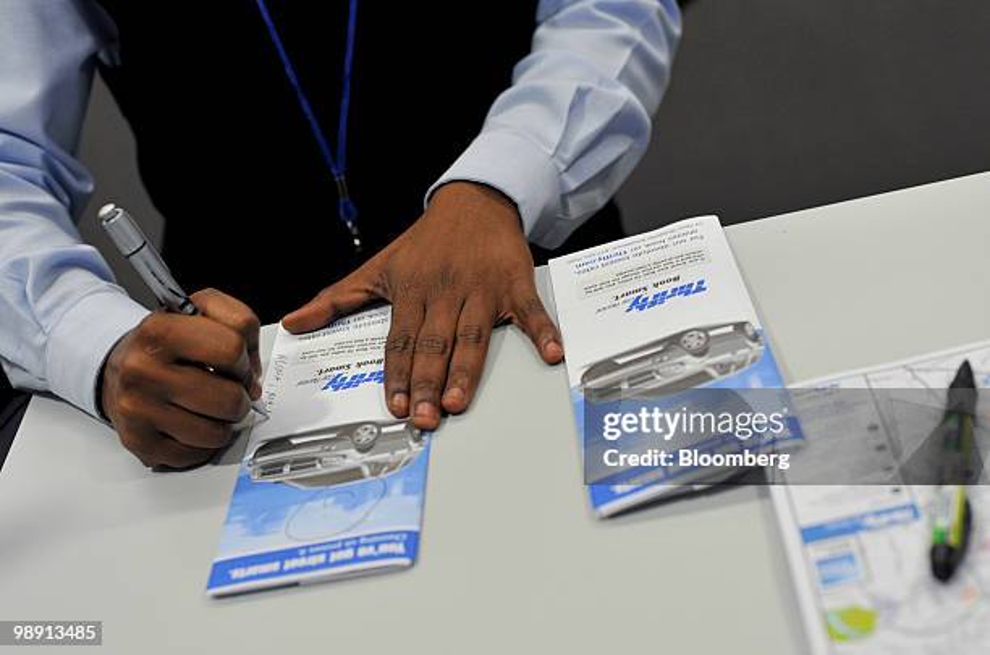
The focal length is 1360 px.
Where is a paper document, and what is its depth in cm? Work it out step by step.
Position in the image: (660, 363)
Edges: (654, 230), (670, 492)
Apparent size = √((670 - 654)² + (492 - 230)²) = 262 px
Physical size ≈ 16.0 cm
Distance = focal length × physical size / apparent size = 1360 × 16.0 / 262 = 83.1 cm
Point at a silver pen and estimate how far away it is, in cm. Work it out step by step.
Position in the image: (151, 267)
Edges: (104, 206), (266, 418)
Apparent size = √((266 - 104)² + (418 - 206)²) = 267 px
Physical size ≈ 16.1 cm
Distance = focal length × physical size / apparent size = 1360 × 16.1 / 267 = 82.0 cm
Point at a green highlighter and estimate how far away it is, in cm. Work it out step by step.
Position in the image: (955, 477)
Edges: (945, 581), (966, 361)
Apparent size = √((966 - 945)² + (581 - 361)²) = 221 px
Physical size ≈ 11.5 cm
Distance = focal length × physical size / apparent size = 1360 × 11.5 / 221 = 70.8 cm
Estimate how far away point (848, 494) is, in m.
0.72
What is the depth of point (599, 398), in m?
0.82
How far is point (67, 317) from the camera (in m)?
0.94
